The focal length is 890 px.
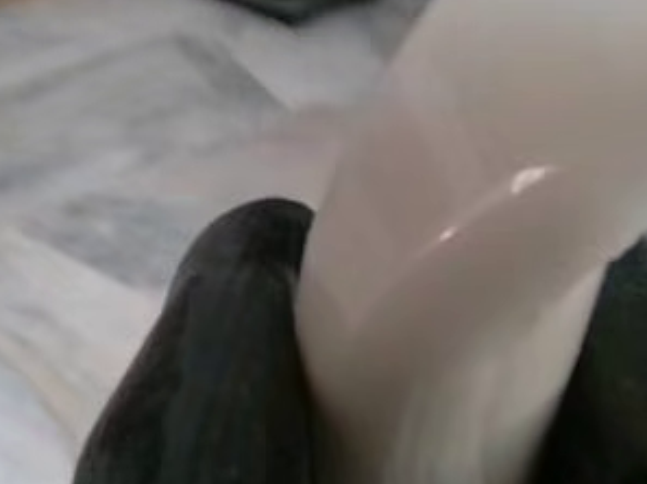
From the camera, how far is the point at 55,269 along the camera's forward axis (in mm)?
1107

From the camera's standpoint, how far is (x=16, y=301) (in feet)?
3.480

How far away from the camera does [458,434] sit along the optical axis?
69mm

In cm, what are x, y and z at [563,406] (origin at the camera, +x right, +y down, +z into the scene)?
(2.0, 1.3, 7.3)

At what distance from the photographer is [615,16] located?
8.4 cm

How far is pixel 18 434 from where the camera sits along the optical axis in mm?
926

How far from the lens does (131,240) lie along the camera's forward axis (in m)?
1.159

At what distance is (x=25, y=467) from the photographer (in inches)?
35.42

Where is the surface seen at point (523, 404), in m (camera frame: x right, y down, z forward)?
(0.016, 0.013, 0.070)

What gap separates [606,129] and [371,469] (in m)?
0.039

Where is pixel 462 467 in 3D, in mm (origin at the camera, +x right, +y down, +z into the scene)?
(11, 18, 70)

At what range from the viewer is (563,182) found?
87mm

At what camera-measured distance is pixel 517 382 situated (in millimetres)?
71
